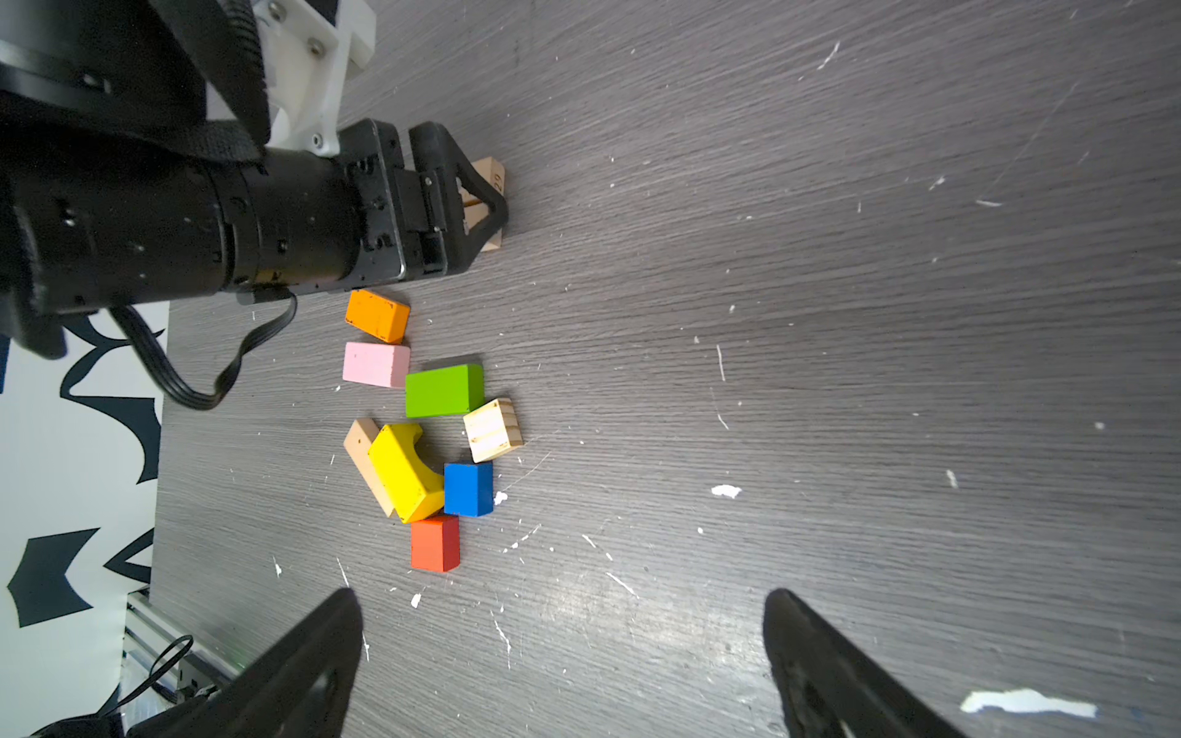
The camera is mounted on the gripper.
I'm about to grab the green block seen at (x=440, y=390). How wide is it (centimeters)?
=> 2.9
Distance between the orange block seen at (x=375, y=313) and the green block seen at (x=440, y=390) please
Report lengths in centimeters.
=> 9.2
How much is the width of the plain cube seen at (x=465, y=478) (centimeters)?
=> 3.1
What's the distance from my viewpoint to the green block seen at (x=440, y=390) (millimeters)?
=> 274
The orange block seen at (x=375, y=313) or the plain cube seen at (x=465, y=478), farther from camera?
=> orange block
